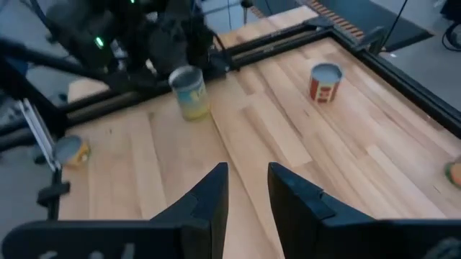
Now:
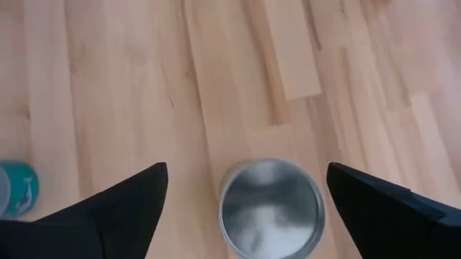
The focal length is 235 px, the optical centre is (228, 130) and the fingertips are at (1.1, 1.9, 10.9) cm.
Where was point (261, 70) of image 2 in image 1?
[272, 156]
